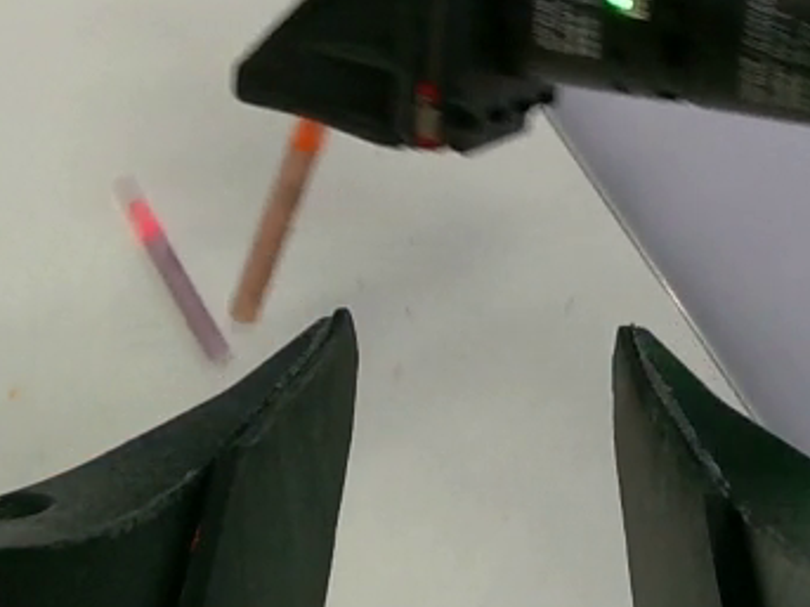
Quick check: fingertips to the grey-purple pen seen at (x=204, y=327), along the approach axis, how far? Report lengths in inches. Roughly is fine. About 8 inches.
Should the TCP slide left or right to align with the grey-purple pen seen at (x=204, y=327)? Left.
